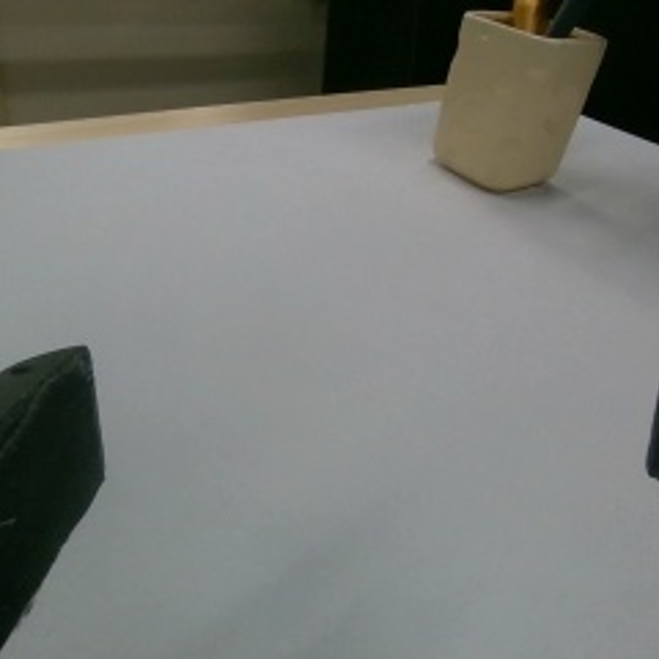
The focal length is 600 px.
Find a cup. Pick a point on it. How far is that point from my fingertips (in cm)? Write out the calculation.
Where the fingertips would meet: at (367, 369), depth ≈ 11.4 cm
Cup: at (520, 81), depth ≈ 39.4 cm
Forward = object depth − fingertip depth = 39.4 − 11.4 = 28.0 cm
Right of the fingertips ≈ 12.6 cm
Down from the fingertips ≈ -17.3 cm
Straight-line distance = √(forward² + right² + down²) = √(28.0² + 12.6² + (-17.3)²) = 35.2 cm
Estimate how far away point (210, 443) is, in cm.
22.0
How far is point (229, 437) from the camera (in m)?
0.224
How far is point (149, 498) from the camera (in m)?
0.199
